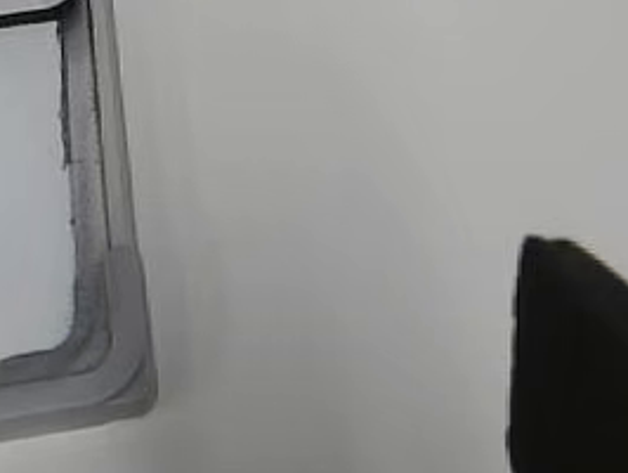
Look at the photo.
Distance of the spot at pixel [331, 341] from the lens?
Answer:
roughly 34.8 cm
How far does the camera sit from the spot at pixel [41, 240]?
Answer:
roughly 34.7 cm
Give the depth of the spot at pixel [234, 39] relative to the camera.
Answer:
roughly 40.1 cm
